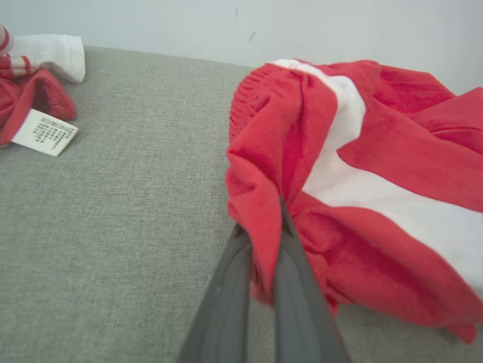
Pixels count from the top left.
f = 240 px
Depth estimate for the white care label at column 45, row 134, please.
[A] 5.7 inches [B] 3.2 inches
[A] 5.7 inches

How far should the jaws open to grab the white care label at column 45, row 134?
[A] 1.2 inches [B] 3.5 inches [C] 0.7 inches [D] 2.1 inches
[A] 1.2 inches

